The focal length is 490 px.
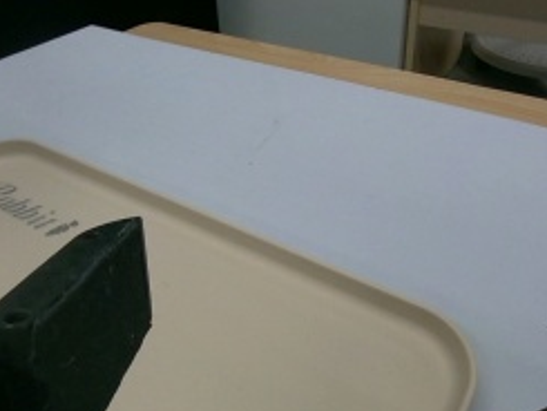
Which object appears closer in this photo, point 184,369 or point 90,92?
point 184,369

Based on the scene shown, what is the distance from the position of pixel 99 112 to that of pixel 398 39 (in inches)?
45.24

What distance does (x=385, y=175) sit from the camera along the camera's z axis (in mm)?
334

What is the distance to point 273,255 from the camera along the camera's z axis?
0.889ft

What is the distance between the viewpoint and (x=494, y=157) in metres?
0.341

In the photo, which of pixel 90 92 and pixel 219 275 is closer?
pixel 219 275

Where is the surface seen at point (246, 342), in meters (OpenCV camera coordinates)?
(-0.012, 0.065, 0.231)

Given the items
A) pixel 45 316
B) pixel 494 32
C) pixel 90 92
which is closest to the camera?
pixel 45 316

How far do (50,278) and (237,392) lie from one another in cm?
15.5

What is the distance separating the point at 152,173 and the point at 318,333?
18.5 cm

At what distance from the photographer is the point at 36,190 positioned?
1.131 feet

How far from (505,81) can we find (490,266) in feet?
5.452

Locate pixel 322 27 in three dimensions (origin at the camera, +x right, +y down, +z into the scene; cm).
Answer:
(15.5, -55.0, 149.9)

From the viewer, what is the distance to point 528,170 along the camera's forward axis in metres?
0.325

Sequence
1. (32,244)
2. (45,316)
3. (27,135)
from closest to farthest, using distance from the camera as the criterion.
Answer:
(45,316) < (32,244) < (27,135)

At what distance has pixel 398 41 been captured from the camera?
1.389 meters

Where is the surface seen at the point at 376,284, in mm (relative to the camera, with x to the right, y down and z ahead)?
(52, 40, 242)

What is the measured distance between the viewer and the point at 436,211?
0.299 metres

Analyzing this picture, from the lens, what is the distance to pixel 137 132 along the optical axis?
0.407 m

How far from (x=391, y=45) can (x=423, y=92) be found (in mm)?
1028

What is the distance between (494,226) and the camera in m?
0.282

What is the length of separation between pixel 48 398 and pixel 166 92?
16.76 inches

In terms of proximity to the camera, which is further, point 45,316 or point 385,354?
point 385,354
